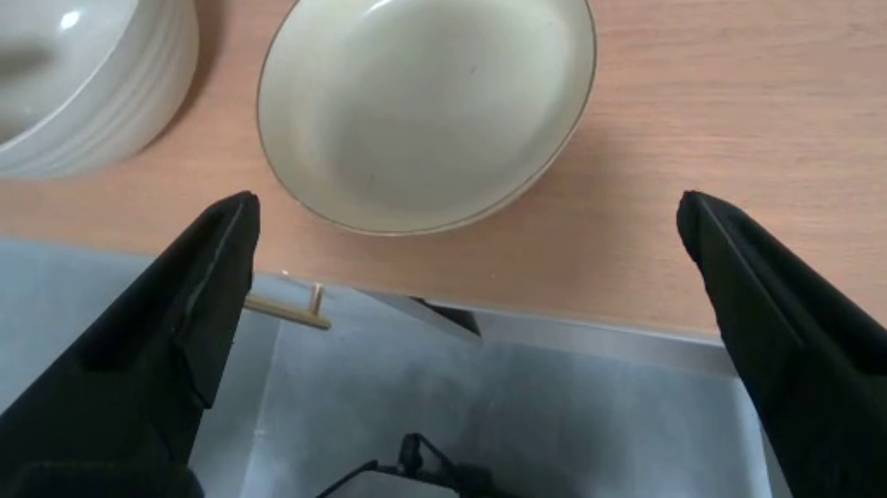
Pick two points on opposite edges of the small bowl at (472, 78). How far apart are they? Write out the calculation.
True size ≈ 15.3 cm
Endpoints: (261, 78), (591, 78)
Size in the image = 591 - 261 = 330 px
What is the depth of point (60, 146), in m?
0.257
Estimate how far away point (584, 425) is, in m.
0.938
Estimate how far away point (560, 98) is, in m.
0.259
